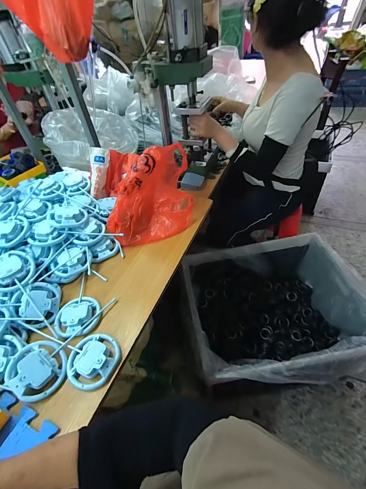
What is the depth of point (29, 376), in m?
0.441
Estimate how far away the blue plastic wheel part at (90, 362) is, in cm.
47.7
